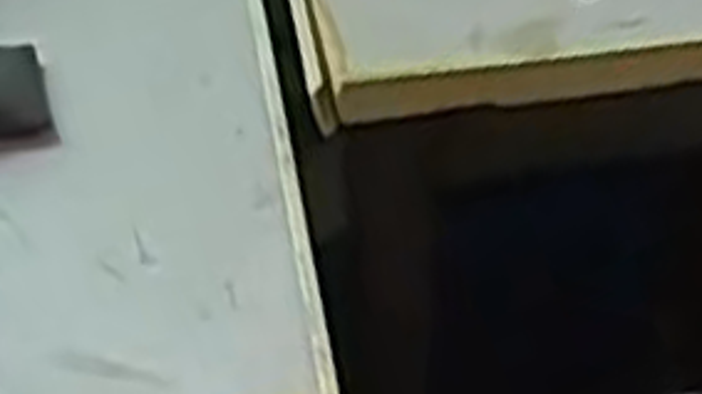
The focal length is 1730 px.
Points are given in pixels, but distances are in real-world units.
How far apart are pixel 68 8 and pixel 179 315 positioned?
0.496 ft

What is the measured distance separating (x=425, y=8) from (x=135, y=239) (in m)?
0.170

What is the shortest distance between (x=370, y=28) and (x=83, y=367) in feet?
0.648

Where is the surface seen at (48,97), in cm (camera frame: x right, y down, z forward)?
(-9.7, -3.2, 55.2)

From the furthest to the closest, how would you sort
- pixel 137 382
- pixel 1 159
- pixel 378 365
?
pixel 378 365, pixel 1 159, pixel 137 382

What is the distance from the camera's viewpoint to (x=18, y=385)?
1.518 ft

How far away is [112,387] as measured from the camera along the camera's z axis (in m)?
0.461

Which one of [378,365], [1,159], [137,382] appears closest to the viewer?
[137,382]

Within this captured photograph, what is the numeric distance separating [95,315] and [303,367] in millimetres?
62

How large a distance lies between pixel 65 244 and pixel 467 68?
14.3cm

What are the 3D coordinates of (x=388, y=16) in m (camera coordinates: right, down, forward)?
(0.013, -0.064, 0.617)

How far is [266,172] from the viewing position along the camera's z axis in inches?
20.71

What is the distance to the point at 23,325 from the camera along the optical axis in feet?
1.572

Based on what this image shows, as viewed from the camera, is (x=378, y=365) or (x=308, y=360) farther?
(x=378, y=365)

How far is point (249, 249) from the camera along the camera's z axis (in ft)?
1.648

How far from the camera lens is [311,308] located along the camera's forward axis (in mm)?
484

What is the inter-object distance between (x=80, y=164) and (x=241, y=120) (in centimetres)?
5.2

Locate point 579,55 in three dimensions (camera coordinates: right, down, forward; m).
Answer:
(0.074, -0.046, 0.560)

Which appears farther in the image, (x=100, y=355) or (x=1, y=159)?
(x=1, y=159)

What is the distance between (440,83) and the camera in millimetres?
554

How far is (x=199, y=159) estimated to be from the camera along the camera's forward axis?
529 millimetres

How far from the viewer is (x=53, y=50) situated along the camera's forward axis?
0.569 meters
